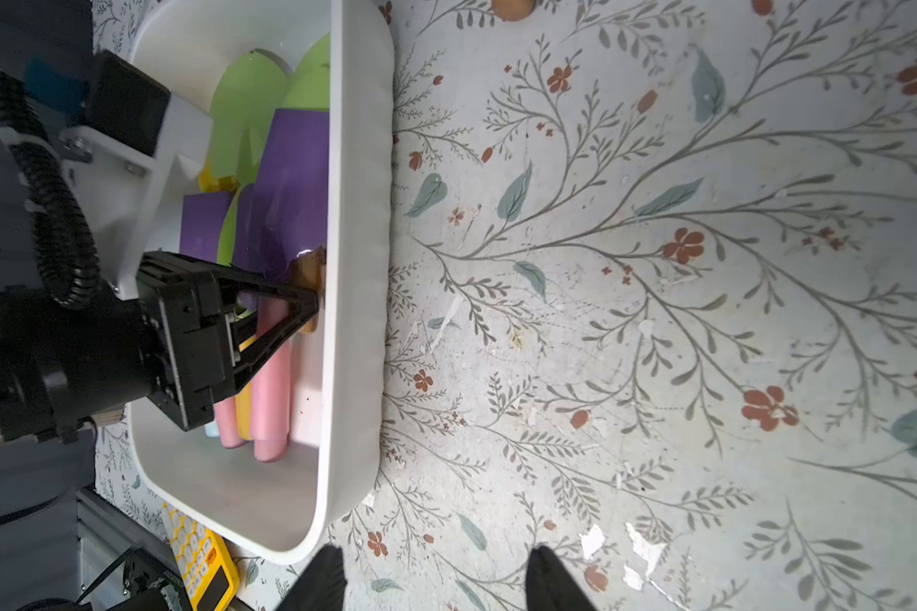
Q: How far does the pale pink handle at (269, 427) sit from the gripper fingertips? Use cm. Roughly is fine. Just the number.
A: 25
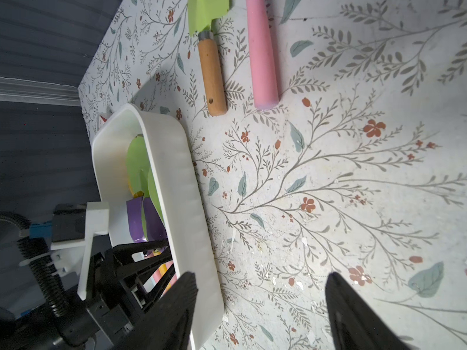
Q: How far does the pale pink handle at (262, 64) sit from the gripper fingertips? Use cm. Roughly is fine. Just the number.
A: 17
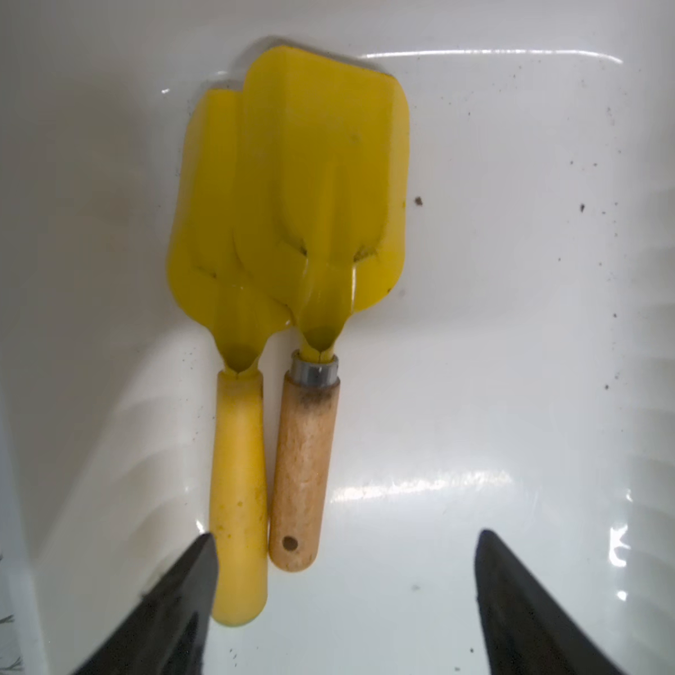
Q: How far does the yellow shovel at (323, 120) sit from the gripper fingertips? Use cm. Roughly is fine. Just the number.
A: 12
